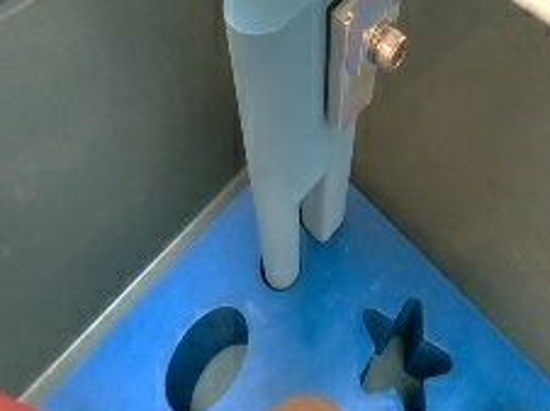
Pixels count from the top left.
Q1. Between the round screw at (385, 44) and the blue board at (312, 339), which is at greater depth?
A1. the blue board

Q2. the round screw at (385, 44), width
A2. approximately 0.011 m

